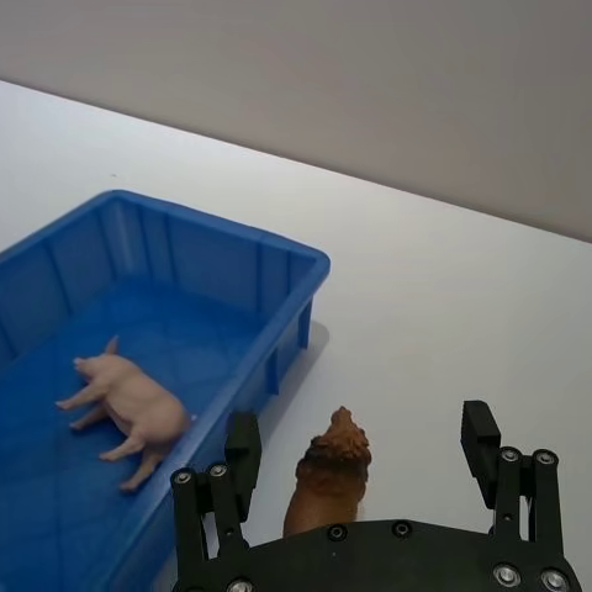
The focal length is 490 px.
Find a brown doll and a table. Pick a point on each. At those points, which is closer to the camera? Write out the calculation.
Brown doll: pixel (331, 474), depth ~ 21.7 cm
Table: pixel (509, 321), depth ~ 40.6 cm
Depths: 21.7 < 40.6
Answer: brown doll
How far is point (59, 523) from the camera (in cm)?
24.2
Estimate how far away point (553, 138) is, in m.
0.48
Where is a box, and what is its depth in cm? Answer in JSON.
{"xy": [276, 253], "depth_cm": 33.0}
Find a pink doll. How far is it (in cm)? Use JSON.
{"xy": [128, 405], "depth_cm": 26.6}
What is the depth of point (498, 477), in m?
0.14
